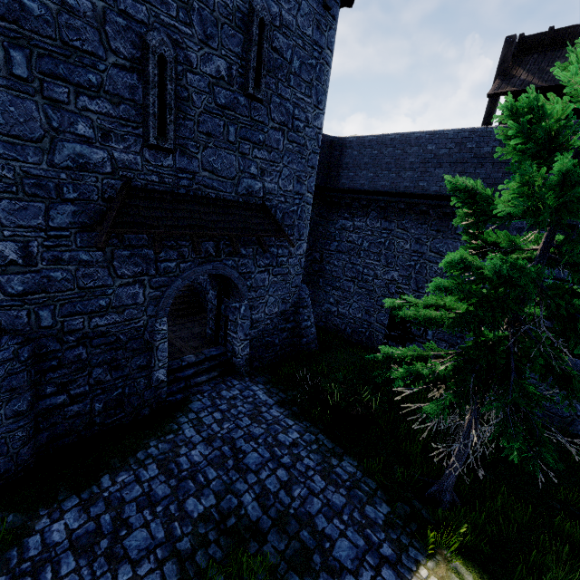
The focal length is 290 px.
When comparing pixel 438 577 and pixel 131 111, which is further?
pixel 131 111

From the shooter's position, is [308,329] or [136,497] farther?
[308,329]

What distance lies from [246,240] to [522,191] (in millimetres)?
7692

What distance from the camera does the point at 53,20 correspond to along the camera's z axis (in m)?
5.42

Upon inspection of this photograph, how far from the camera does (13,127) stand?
5422 millimetres

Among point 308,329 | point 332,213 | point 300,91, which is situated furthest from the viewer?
point 332,213

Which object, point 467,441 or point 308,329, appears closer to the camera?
point 467,441

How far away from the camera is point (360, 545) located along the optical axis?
18.9 feet

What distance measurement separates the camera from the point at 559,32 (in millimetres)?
10938

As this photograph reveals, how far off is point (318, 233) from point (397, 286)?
220 inches

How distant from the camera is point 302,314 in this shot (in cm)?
1338

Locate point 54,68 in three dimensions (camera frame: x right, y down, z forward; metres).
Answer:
(-4.55, -4.28, 5.61)

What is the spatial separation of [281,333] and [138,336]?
607 centimetres

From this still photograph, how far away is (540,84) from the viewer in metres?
9.95

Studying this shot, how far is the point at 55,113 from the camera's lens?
5.79m

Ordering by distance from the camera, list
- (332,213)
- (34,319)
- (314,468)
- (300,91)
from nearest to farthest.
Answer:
(34,319) → (314,468) → (300,91) → (332,213)

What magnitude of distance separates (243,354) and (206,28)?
1000cm

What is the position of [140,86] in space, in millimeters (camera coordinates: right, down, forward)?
(-3455, -4686, 6680)

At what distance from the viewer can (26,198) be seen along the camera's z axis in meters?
5.82

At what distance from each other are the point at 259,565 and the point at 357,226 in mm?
14042

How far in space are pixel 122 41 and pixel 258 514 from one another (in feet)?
34.8

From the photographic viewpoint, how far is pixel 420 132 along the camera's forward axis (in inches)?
496

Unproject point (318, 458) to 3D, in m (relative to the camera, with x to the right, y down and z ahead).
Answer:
(0.75, 4.45, 7.67)
